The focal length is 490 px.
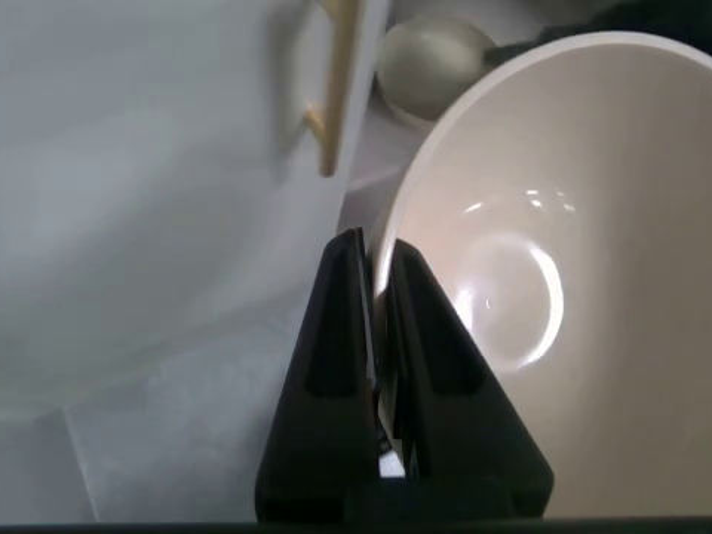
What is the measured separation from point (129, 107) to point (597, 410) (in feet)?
0.750

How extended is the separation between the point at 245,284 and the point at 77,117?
34.5 cm

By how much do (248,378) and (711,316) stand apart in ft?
2.468

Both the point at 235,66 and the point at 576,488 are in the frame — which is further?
the point at 235,66

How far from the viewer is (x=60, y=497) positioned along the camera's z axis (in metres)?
0.615

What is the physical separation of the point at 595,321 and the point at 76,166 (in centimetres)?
24.4

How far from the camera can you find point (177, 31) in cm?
19.4

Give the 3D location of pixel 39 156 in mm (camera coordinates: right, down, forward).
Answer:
(-147, -51, 218)

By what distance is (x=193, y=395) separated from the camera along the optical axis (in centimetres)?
80.2

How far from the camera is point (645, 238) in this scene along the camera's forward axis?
6.78 inches

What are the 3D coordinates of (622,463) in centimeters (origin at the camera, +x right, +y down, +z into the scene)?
(8.8, 6.5, 16.1)

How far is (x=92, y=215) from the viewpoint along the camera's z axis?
0.912ft

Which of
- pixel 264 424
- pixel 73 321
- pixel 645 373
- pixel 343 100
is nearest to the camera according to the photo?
pixel 645 373

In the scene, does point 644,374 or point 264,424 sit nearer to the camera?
point 644,374

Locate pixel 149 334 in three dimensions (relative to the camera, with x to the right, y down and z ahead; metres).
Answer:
(-0.234, 0.076, 0.537)

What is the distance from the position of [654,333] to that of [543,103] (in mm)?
94

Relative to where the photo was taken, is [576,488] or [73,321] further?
[73,321]

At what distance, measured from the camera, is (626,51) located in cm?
12.5

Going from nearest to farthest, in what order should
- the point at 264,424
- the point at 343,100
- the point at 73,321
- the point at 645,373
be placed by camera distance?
the point at 645,373, the point at 343,100, the point at 73,321, the point at 264,424

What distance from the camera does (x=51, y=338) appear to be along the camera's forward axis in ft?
1.361

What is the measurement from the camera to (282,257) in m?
0.518

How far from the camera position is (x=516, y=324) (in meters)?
0.179

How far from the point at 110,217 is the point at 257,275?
0.253 m
